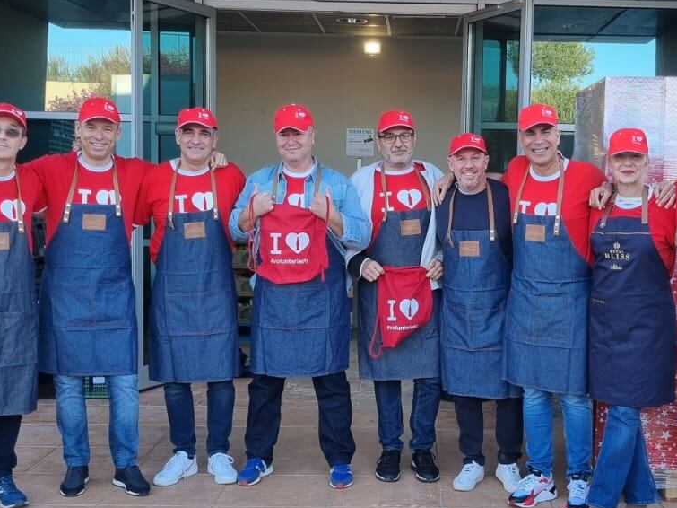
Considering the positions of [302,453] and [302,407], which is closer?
[302,453]

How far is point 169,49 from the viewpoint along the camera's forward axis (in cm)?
650

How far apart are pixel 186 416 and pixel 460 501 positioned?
1303 millimetres

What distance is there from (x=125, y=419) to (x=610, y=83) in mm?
2632

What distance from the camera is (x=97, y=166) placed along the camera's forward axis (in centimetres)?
406

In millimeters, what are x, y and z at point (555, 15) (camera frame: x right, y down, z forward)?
(1556, -1712, 6473)

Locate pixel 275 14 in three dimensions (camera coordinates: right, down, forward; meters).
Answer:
(-0.52, -2.01, 7.86)

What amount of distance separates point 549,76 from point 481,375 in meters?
3.29

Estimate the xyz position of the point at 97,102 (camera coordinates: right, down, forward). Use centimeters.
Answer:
(-100, -64, 403)

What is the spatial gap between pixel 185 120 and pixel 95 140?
37cm

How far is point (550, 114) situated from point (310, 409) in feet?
9.43

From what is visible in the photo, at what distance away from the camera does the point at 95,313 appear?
402cm

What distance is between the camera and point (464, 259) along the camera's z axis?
154 inches

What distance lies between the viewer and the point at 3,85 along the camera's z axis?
6768 mm

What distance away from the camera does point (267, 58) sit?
9.16m

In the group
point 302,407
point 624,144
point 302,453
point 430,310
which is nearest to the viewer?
point 624,144

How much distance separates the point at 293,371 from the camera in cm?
406

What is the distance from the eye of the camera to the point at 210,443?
4.40 meters

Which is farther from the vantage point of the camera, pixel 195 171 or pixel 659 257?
pixel 195 171

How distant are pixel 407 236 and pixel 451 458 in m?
1.33

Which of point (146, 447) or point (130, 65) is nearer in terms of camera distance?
point (146, 447)

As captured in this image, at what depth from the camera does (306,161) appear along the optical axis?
13.4 ft

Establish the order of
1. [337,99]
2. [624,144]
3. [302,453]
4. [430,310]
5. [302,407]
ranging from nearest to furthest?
[624,144]
[430,310]
[302,453]
[302,407]
[337,99]
